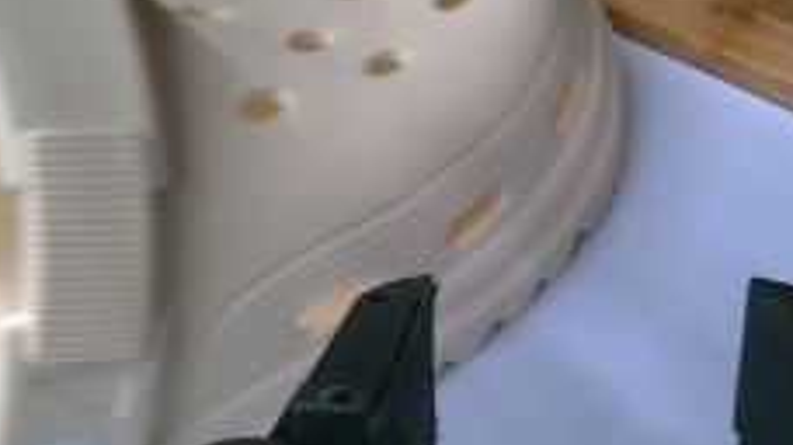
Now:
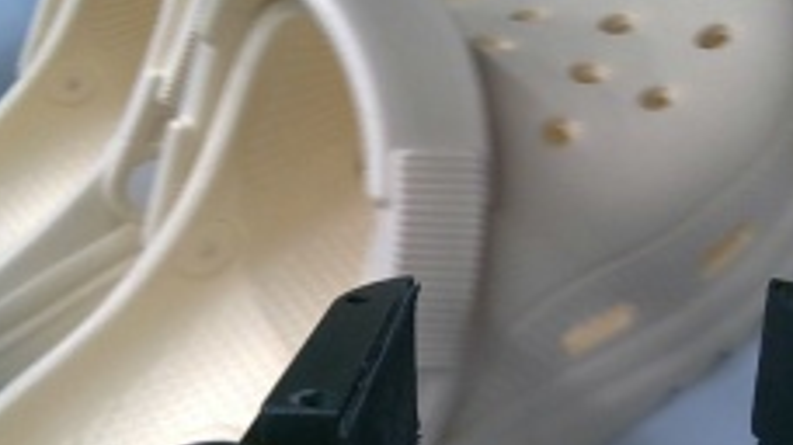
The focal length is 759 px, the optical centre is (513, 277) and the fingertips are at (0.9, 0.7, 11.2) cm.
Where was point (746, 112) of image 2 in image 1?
[482, 73]
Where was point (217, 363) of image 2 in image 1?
out of view
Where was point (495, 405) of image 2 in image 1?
[225, 393]
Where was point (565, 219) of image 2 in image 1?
[273, 195]
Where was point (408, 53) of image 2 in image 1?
[47, 27]
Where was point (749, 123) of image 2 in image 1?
[485, 83]
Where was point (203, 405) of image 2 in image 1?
out of view
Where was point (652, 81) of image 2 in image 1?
[382, 46]
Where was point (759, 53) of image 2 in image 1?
[500, 11]
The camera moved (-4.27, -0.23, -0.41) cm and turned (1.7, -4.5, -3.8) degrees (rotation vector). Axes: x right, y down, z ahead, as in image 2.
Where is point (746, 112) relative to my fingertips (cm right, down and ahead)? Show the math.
Same point in image 1: (482, 73)
Lens distortion: small
Corrected for the turn = (482, 73) rotated by (-1.7, 4.5, 3.8) degrees = (554, 97)
Shift in x = 554 - 746 = -192 px
Pixels from centre = 554 - 513 = 41 px
Depth = (focal length * move right - pixels from centre * move ahead) / shift = (759 * (-4.27) - 41 * (-0.41)) / (-192) = (-3240.93 - (-16.81)) / (-192) = -3224.12 / (-192) = 16.8 cm
Right of the camera = (x - centre x) * depth / focal length = (746 - 513) * 16.8 / 759 = 5.2 cm
Down from the camera = (y - centre y) * depth / focal length = (112 - 277) * 16.8 / 759 = -3.7 cm
Offset = (right, down, depth) - fingertips = (5.2, -3.7, 16.8) - (0.9, 0.7, 11.2) = (4.3, -4.4, 5.6) cm
Between the fingers? no
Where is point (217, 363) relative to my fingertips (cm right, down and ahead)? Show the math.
Same point in image 1: out of view, so can't triangulate
Estimated depth ~ 18.1 cm
Right of the camera = (x - centre x) * depth / focal length = (217 - 513) * 18.1 / 759 = -7.1 cm
Down from the camera = (y - centre y) * depth / focal length = (363 - 277) * 18.1 / 759 = 2.1 cm
Offset = (right, down, depth) - fingertips = (-7.1, 2.1, 18.1) - (0.9, 0.7, 11.2) = (-8.0, 1.4, 6.9) cm
Between the fingers? no
